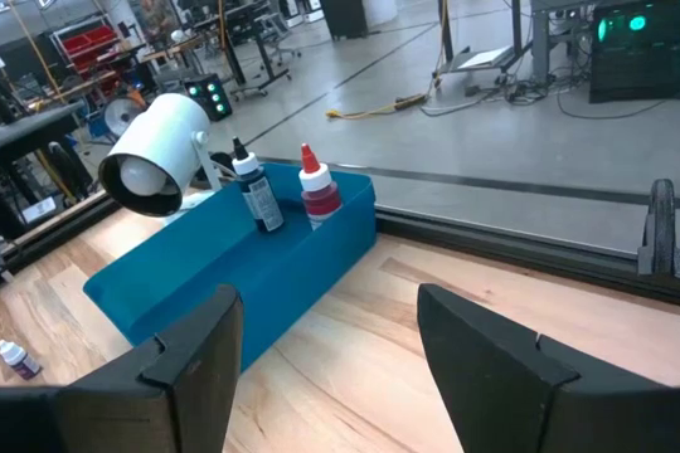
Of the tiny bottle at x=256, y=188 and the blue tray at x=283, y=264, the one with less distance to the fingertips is the blue tray.
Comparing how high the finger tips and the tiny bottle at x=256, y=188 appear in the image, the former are lower.
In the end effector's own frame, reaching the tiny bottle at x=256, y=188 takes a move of 5.3 cm left, 6.5 cm down and 36.1 cm forward.
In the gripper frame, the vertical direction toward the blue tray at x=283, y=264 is down.
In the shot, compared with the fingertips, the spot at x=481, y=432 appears lower.
